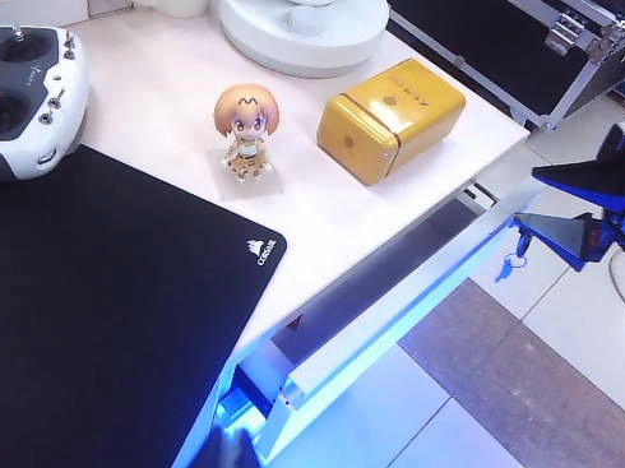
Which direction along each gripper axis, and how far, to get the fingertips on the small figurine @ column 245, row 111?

1.1 inches to the left, 3.3 inches down, 15.3 inches forward

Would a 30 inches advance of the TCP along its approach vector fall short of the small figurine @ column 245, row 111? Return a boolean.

false

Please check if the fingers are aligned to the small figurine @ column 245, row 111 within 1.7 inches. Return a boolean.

false

